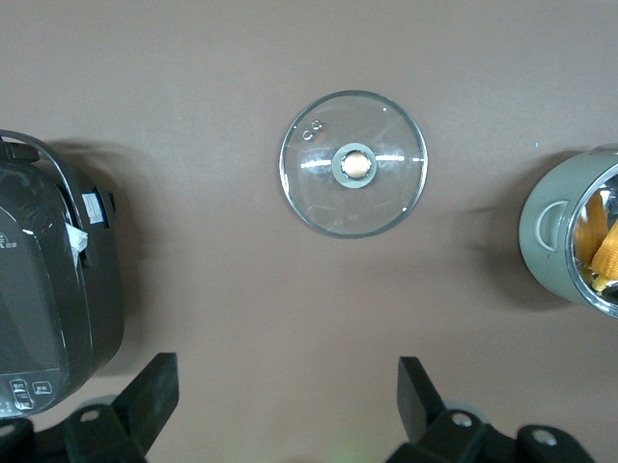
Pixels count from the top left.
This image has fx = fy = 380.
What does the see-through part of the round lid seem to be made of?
It seems to be made of clear glass.
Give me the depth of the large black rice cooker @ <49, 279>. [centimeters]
45.7
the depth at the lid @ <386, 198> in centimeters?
62.9
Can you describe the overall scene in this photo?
Several kitchen items rest on a plain, light beige surface seen from above. A dark appliance is on the left, a round see-through lid is near the middle, and a pale green pot holding yellow food is on the right. Two black gripper fingers reach in from the bottom edge.
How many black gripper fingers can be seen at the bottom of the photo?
There are two black gripper fingers.
